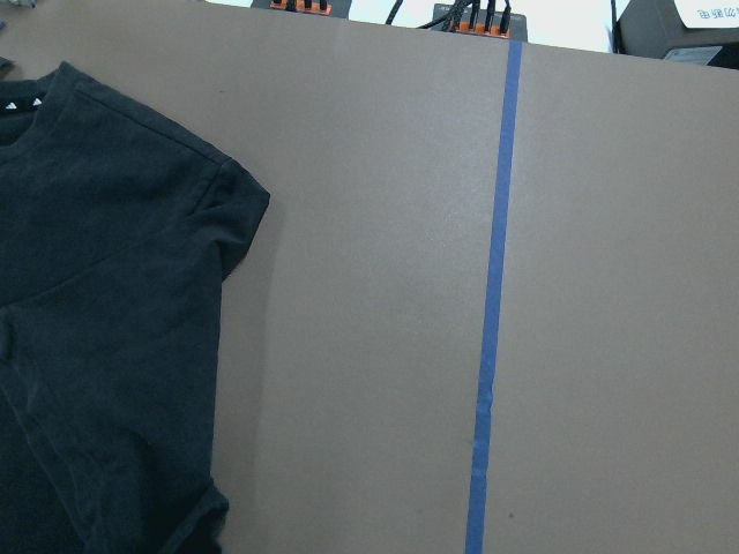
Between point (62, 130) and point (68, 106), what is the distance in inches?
0.72

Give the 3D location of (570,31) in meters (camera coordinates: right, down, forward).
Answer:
(0.203, -0.247, 0.541)

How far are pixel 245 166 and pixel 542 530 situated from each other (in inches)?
12.12

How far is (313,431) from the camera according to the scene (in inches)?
13.08

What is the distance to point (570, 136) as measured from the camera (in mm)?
397

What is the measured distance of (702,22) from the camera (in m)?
0.471

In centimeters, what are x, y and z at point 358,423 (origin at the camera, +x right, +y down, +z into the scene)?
(-0.8, 9.2, 33.4)

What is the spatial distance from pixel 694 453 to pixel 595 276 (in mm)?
125

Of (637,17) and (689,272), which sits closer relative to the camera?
(689,272)

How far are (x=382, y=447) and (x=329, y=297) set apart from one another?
0.102 m

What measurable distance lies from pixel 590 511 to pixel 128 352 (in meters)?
0.300

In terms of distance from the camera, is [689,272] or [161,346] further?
[689,272]

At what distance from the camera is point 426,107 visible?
401 millimetres

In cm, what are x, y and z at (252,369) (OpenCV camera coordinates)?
(-7.7, 6.1, 34.5)

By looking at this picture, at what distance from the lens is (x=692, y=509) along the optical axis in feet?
1.062

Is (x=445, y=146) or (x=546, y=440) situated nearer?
(x=546, y=440)

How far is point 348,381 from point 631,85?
31.2 cm

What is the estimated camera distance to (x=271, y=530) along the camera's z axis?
1.038 feet

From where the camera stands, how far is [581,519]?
1.051 feet

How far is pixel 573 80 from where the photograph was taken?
1.350 feet

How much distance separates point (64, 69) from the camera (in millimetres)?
389

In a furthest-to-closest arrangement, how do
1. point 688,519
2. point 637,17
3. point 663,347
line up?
point 637,17
point 663,347
point 688,519

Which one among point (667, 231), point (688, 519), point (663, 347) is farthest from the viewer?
point (667, 231)
